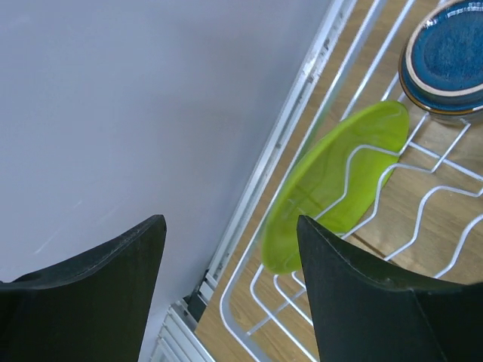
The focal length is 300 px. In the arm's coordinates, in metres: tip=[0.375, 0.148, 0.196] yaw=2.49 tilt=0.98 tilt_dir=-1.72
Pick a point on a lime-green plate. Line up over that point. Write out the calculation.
Lime-green plate: pixel (314, 184)
Going straight down, the gripper lands at: (267, 213)
Gap right in the image ≈ 0.019 m
Gap up in the image ≈ 0.017 m
Image right, in the arm's axes = (cos(yaw), sin(yaw)) = (cos(2.49), sin(2.49)) = (-0.795, 0.606)
Image up, in the arm's axes = (-sin(yaw), cos(yaw)) = (-0.606, -0.795)
Move = gap right × image right + gap up × image up = 0.019 × (-0.795, 0.606) + 0.017 × (-0.606, -0.795) = (-0.025, -0.002) m
New position = tip + move = (0.375, 0.148) + (-0.025, -0.002) = (0.350, 0.146) m
Length of the move = √((-0.025)² + (-0.002)²) = 0.025 m
Lined up before the move (within 0.02 m)? 0.025 ≥ 0.02, so no
